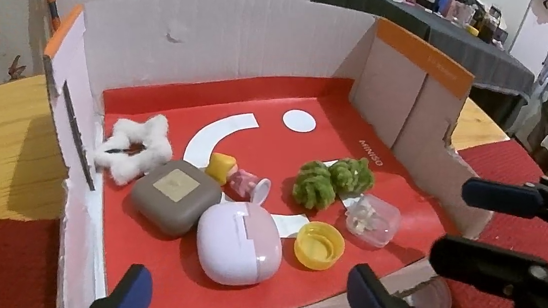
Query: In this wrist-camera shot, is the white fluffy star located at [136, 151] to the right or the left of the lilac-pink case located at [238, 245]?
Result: Left.
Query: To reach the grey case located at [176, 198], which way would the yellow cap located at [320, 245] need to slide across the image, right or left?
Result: Left.
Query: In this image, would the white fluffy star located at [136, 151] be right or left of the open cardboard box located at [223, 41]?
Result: Left.
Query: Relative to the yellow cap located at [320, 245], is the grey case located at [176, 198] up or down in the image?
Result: Up.
